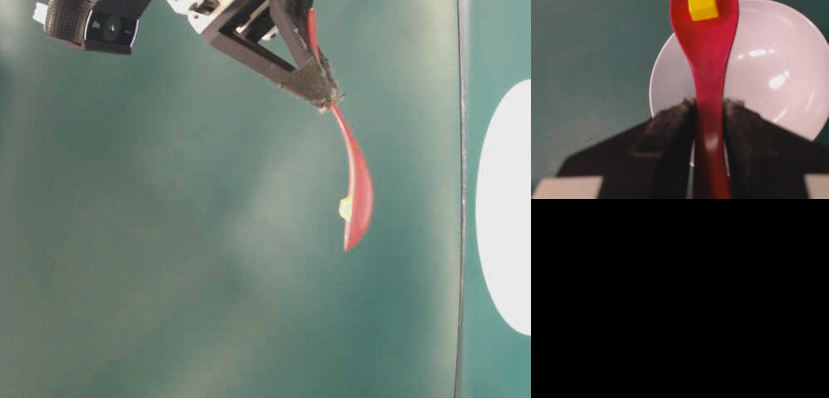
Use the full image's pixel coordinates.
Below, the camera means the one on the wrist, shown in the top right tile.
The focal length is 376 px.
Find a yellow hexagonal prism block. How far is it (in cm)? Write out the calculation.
Pixel: (703, 6)
Edge pixels: (688, 9), (716, 4)
Size in the image = sqrt((716 - 688)**2 + (9 - 4)**2) = 28 px
Real size ~ 1.3 cm
Distance from the camera = focal length * real size / size in the image = 376 * 1.3 / 28 = 17.5 cm
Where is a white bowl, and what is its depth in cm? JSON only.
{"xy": [785, 66], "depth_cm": 34.9}
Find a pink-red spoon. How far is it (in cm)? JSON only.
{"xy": [705, 37], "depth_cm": 17.6}
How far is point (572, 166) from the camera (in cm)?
8.5
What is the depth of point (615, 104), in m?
0.41
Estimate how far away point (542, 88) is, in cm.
44.2
